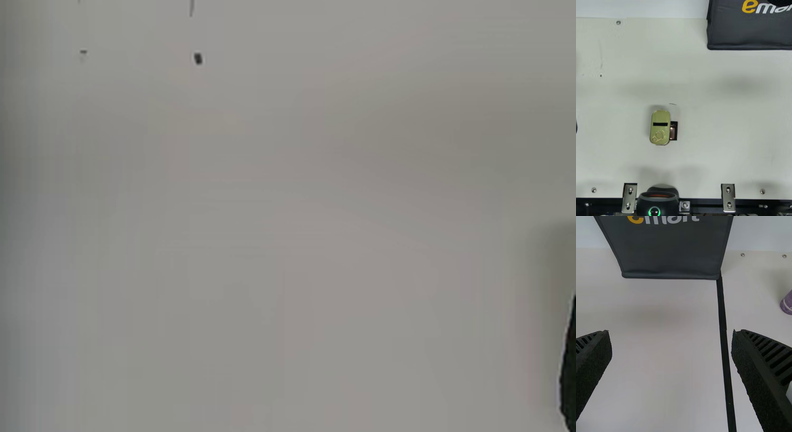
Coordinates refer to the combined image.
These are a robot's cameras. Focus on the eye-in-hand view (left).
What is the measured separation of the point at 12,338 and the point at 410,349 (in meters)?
0.18

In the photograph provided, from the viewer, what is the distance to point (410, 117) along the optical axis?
42.6cm

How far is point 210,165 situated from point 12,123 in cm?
10.0

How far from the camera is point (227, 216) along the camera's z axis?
0.40 metres

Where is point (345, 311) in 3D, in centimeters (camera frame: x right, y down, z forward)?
(2.7, 4.5, 38.9)

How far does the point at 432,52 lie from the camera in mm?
441

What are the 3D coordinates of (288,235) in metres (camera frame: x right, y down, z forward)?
(0.000, 0.009, 0.400)

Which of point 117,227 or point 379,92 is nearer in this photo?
point 117,227

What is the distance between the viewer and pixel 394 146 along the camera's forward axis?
1.378 ft

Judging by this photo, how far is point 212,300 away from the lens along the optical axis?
0.39m

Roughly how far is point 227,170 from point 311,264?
6.3 cm

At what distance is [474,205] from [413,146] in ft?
0.14

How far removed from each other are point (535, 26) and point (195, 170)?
8.06 inches

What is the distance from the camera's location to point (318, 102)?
1.396 feet

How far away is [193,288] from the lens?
388 millimetres

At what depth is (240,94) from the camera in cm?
42.5

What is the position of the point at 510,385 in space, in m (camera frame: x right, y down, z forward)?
(0.104, 0.079, 0.382)

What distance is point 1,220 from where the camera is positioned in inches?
15.53

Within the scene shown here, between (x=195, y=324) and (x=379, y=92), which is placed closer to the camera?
(x=195, y=324)

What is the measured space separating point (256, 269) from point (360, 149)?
82mm

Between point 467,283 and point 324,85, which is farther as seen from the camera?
point 324,85
